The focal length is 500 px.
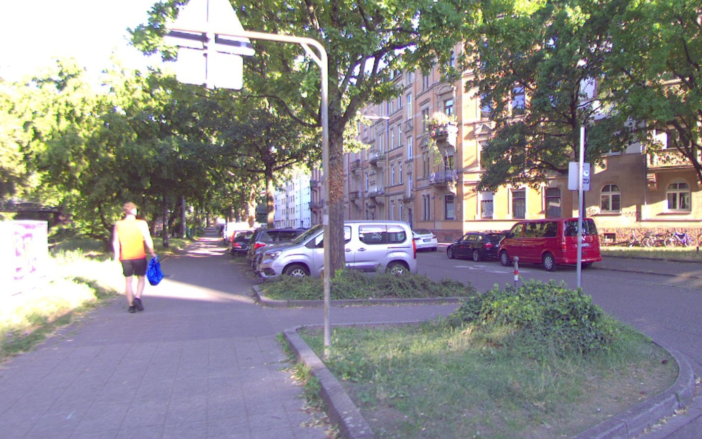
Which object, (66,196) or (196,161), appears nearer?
(66,196)

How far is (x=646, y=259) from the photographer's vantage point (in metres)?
19.4

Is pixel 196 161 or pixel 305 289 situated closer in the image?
pixel 305 289

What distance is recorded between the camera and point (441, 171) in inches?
1541

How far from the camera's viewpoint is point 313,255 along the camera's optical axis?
13.1m

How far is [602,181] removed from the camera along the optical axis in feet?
103

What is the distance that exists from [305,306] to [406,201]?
3886 cm

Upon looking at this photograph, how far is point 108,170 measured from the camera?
23591 millimetres

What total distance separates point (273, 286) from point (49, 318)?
4113mm

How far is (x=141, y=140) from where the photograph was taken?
80.2 feet

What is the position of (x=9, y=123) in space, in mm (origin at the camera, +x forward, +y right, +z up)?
(22742, -14387, 3905)

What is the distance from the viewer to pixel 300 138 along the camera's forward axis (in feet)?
72.0

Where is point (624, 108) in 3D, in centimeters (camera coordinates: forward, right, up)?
(1766, 1005, 390)

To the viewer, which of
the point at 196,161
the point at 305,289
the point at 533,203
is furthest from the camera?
the point at 533,203

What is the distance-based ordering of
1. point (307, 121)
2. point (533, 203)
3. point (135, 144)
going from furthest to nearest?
point (533, 203) → point (135, 144) → point (307, 121)

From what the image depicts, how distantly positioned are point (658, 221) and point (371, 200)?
31479mm

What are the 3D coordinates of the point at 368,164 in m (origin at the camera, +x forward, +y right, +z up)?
(60.03, 2.18, 6.37)

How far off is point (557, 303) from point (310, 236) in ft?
27.0

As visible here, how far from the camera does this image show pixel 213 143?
22.9 metres

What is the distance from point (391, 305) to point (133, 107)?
1921cm

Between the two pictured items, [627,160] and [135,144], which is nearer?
[135,144]

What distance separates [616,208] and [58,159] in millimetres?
30702

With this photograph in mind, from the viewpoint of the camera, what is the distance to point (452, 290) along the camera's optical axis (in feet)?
36.9
